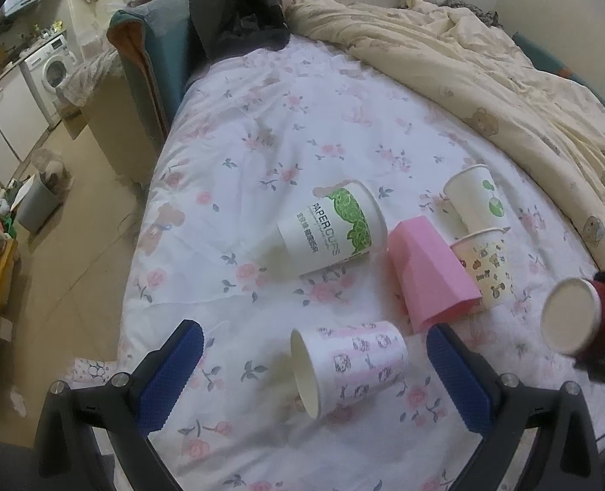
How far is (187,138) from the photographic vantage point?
0.319m

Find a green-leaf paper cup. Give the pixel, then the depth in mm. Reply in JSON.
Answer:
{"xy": [334, 235], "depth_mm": 208}

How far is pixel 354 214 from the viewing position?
20.8 centimetres

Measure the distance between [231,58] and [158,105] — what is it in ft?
0.729

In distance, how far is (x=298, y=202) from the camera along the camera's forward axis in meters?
0.288

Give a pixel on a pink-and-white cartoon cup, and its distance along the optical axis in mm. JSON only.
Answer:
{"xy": [351, 367], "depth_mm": 149}

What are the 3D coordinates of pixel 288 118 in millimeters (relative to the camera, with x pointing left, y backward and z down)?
(23, -366, -192)

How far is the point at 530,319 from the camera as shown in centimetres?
22.2

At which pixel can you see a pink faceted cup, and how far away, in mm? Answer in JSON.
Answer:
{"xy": [428, 273], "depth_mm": 196}

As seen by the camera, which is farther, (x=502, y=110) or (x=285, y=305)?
(x=502, y=110)

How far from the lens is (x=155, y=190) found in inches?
11.41

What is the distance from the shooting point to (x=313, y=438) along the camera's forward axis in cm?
17.0

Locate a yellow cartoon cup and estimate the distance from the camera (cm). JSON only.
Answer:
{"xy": [489, 269], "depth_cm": 19.4}

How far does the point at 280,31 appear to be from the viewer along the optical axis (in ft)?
2.083

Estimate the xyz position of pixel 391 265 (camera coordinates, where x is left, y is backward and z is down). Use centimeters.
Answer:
(-8.8, -25.2, 2.0)

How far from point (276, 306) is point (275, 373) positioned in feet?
0.192

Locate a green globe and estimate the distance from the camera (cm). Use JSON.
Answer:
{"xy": [496, 207], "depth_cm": 23.7}

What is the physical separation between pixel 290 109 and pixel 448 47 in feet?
1.754

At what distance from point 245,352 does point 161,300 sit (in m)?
0.087

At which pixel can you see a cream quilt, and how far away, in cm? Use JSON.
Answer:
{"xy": [506, 80], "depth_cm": 46.7}

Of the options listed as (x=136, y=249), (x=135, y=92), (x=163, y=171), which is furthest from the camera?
(x=135, y=92)

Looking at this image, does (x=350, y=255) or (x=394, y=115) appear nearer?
(x=350, y=255)

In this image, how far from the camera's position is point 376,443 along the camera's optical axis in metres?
0.167
